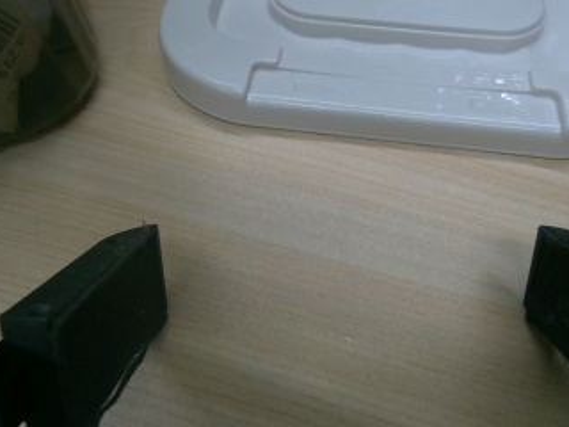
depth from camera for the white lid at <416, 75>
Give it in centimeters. 12.1 centimeters
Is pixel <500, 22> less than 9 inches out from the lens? Yes
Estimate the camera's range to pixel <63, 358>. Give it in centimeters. 5.5 centimeters
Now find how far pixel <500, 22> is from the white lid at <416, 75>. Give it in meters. 0.036 meters
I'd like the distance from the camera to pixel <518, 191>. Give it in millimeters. 109 millimeters
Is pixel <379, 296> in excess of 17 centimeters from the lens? No
